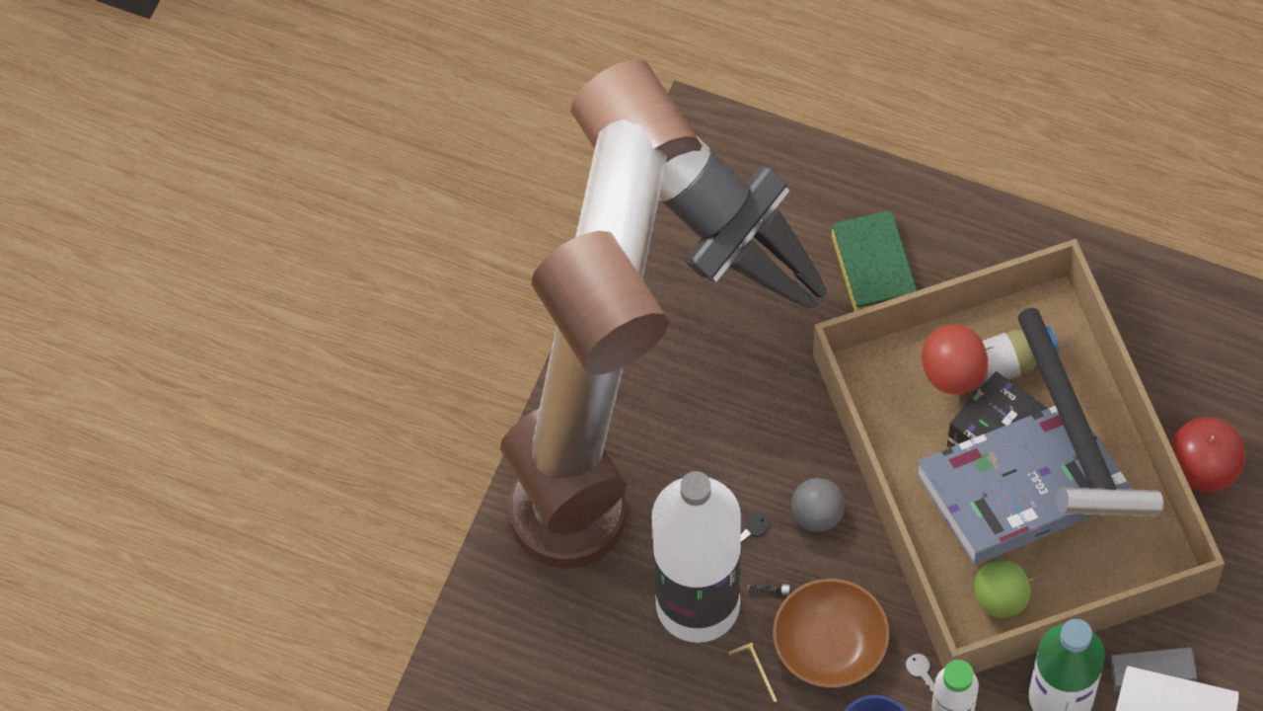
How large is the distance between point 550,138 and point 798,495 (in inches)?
55.76

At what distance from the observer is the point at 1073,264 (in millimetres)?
3851

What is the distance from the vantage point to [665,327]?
338.4 centimetres

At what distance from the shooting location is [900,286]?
3.864 m

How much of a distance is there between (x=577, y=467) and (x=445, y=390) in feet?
4.274

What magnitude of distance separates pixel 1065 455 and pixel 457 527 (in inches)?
50.61

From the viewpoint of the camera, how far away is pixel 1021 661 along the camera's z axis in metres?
3.706

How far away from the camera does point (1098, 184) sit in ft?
16.396

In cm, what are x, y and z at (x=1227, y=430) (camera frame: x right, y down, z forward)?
(62.6, 7.8, 374.0)

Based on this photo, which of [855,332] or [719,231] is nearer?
[719,231]

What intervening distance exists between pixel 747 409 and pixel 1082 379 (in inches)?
14.29

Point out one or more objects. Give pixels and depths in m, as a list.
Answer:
- bolt (770, 589): 3.738 m
- block (1155, 663): 3.680 m

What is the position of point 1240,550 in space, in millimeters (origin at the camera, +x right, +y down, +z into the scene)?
(642, 205, 3753)

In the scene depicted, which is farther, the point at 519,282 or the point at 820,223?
the point at 519,282

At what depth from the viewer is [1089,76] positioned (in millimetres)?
5072

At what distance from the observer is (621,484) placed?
365.0 cm

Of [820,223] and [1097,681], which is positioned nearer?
[1097,681]

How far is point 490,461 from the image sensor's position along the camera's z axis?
4838mm
